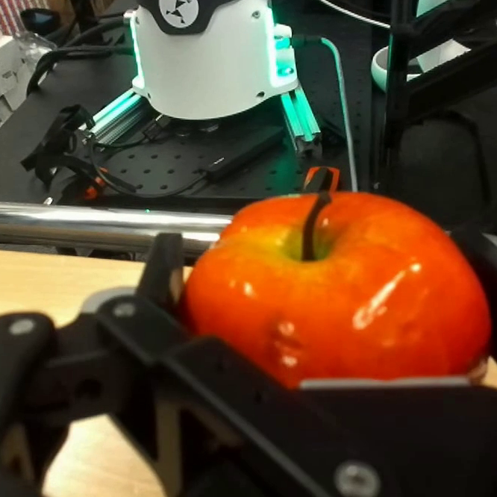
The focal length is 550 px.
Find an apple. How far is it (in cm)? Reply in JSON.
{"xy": [341, 306], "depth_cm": 11.9}
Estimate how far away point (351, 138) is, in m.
0.56
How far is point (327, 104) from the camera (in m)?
0.61
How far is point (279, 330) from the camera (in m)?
0.12
